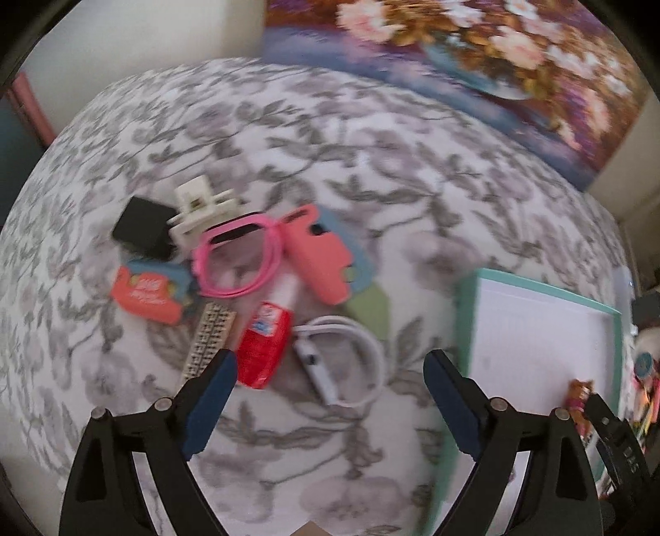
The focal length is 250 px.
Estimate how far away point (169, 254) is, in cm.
16.8
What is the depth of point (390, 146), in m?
0.222
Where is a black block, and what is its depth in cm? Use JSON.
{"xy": [142, 227], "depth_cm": 15.0}
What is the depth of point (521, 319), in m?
0.173
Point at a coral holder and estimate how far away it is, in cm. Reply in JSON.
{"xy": [322, 256], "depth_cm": 15.9}
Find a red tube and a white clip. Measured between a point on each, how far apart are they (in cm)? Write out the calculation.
Red tube: at (264, 342), depth ~ 14.1 cm
White clip: at (198, 210), depth ~ 14.1 cm
Difference across the image ~ 9.2 cm
Depth difference = 14.1 - 14.1 = 0.0 cm
Straight-line distance = sqrt(difference across the image**2 + depth difference**2) = sqrt(9.2**2 + 0.0**2) = 9.2 cm
